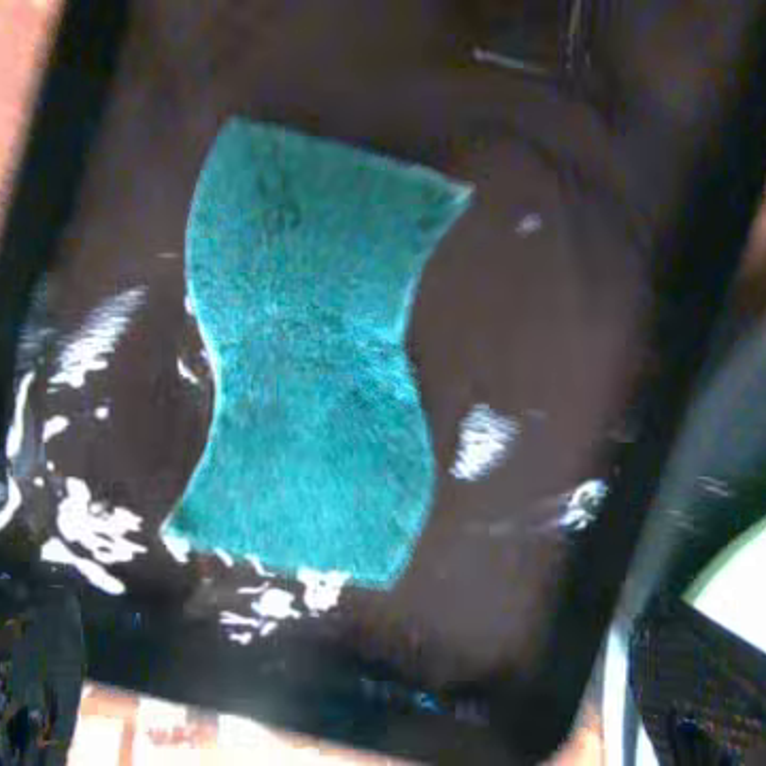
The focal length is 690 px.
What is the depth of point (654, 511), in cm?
19.5
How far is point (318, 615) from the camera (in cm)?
22.1
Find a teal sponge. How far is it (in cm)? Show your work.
Pixel: (313, 352)
Edge pixels: (282, 570), (337, 144)
Span in the image = sqrt((337 - 282)^2 + (570 - 144)^2) = 430 px
Real span: about 13.2 cm
Depth = focal length * real span / span in the image = 690 * 13.2 / 430 = 21.2 cm
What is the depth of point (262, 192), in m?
0.203
